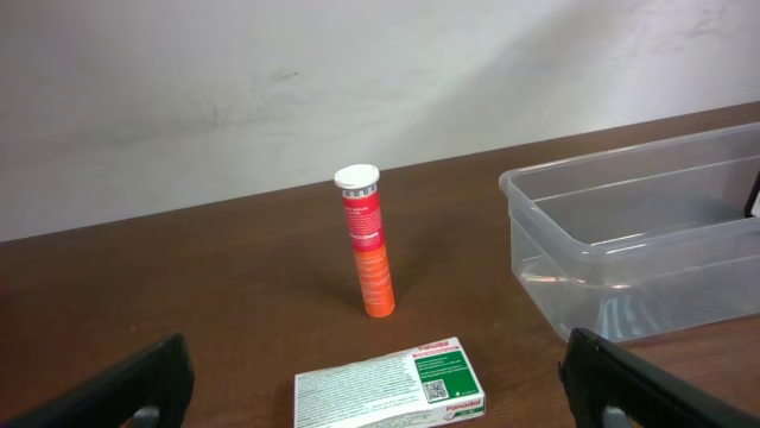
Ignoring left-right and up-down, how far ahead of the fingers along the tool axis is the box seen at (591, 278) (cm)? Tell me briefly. Around 13.2 cm to go.
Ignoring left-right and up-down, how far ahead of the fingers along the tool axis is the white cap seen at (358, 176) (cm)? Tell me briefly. Around 19.8 cm to go.
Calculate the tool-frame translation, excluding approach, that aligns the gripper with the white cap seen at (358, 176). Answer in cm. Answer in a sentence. It's 1.7 cm left and 2.8 cm down in the gripper's frame.
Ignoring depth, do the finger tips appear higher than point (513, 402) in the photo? Yes.
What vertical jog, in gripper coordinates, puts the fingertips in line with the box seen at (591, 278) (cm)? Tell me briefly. It's 7.2 cm down.
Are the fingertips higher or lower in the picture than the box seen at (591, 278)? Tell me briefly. The fingertips are lower in the picture.
